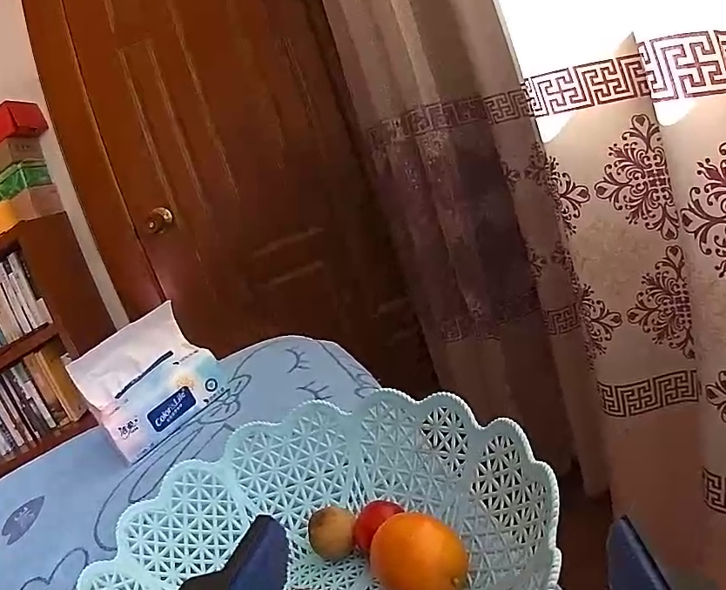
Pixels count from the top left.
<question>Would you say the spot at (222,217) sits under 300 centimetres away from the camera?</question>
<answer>yes</answer>
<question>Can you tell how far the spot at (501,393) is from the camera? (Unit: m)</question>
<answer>1.018 metres</answer>
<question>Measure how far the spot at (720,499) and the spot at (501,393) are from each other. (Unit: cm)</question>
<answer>60.8 centimetres</answer>
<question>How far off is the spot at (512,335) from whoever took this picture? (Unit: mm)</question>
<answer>988 millimetres</answer>
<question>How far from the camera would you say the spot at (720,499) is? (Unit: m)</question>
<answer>0.416 metres</answer>
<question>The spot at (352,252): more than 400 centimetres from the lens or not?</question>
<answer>no</answer>
